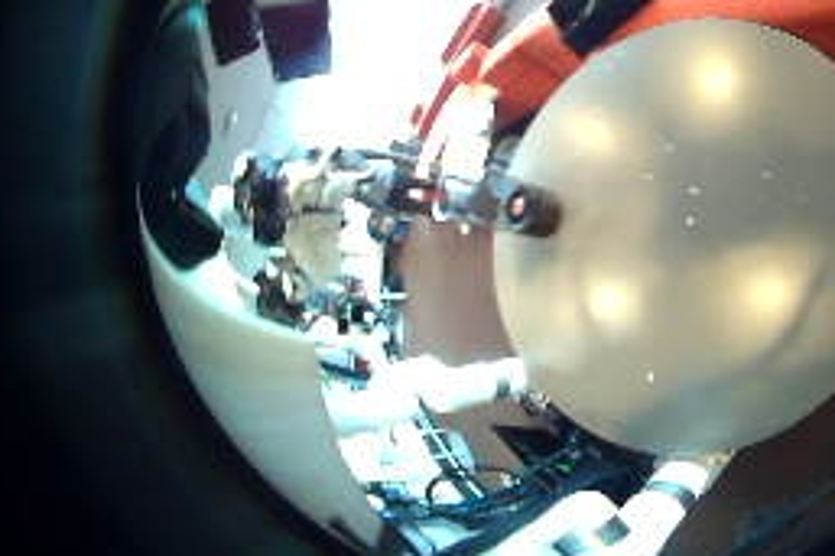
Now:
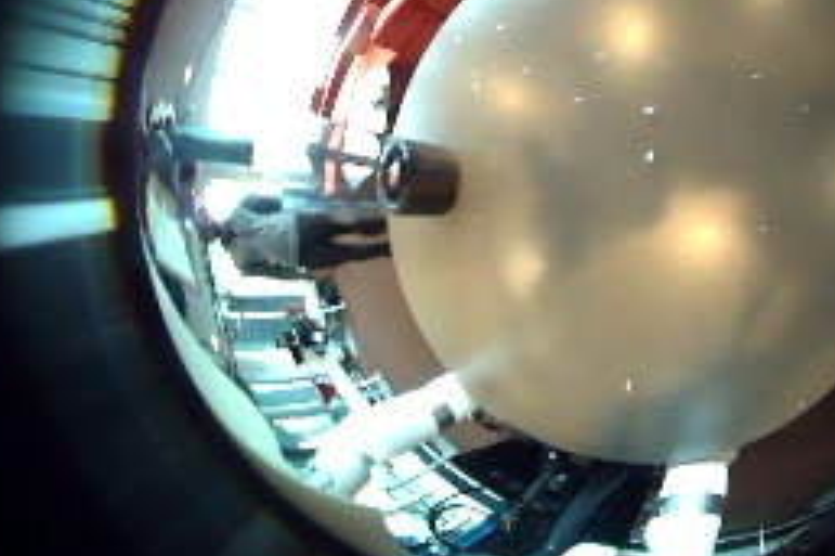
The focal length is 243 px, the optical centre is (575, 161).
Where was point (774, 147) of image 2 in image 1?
[773, 227]
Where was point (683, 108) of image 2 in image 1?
[716, 194]
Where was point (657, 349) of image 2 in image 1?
[674, 353]
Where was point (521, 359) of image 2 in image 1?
[578, 349]
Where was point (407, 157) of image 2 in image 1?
[531, 196]
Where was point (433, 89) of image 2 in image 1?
[545, 145]
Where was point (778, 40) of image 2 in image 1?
[791, 148]
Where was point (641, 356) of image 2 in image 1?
[663, 356]
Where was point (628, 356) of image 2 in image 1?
[654, 355]
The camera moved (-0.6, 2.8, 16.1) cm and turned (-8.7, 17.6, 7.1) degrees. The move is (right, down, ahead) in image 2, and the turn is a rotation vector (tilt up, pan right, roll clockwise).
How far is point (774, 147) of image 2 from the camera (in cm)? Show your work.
Same point in image 1: (773, 227)
Lens distortion: too large to triangulate
Depth ≈ 19.2 cm
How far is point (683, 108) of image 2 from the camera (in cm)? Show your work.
Same point in image 1: (716, 194)
Lens distortion: too large to triangulate
Depth ≈ 23.5 cm
